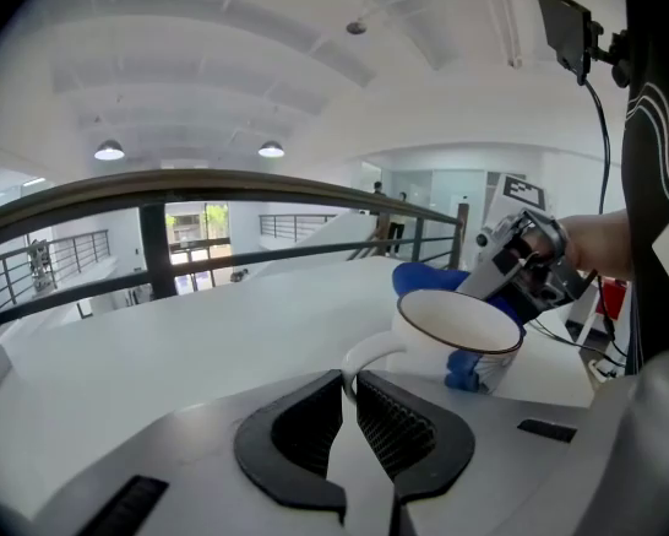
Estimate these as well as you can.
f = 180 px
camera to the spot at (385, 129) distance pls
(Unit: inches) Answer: The camera is 123.5 inches from the spot at (385, 129).
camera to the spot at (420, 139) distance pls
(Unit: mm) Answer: 2739 millimeters, roughly.
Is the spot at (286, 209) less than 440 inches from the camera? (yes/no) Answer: Yes.
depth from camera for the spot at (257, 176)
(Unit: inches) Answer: Somewhere near 20.1 inches.
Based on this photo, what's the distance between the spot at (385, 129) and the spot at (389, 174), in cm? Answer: approx 220.8 centimeters
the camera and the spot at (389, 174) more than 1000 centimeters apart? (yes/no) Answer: No.
